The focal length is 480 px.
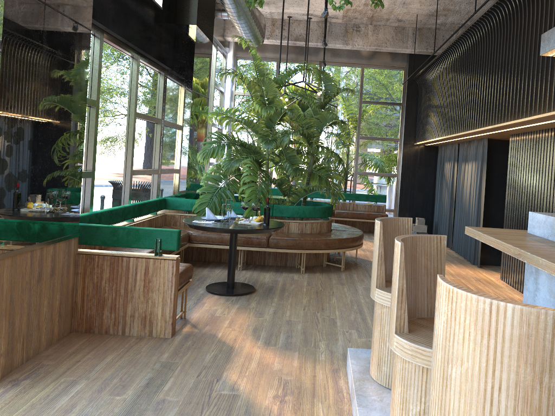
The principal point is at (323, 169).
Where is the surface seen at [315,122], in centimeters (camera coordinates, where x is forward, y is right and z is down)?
(739, -12, -73)

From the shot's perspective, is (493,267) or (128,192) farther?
(493,267)

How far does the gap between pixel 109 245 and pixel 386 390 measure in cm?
238

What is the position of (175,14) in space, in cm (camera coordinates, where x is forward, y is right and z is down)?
(672, -206, -216)

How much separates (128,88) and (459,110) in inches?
189

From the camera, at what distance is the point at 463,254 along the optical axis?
830 cm

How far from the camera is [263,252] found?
21.8ft

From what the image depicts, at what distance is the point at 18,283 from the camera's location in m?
3.05

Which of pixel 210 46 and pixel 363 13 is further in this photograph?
pixel 363 13

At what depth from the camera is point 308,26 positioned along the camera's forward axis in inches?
390

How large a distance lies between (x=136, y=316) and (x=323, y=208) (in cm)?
348

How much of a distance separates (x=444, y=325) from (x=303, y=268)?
504cm

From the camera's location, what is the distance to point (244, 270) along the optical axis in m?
6.25

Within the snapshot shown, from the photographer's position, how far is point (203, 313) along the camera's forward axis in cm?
443

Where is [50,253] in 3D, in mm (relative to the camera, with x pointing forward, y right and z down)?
(3399, -1926, 592)

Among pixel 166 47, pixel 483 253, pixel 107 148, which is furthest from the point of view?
pixel 483 253

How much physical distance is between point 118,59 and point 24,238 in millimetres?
2791

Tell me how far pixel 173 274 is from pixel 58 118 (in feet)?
4.68

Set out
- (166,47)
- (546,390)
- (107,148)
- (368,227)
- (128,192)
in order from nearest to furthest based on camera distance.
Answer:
(546,390), (107,148), (128,192), (166,47), (368,227)

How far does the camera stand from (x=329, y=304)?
16.4 ft

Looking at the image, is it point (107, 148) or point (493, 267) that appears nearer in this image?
point (107, 148)

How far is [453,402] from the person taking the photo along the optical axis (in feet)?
4.32

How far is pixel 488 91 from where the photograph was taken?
20.4 feet
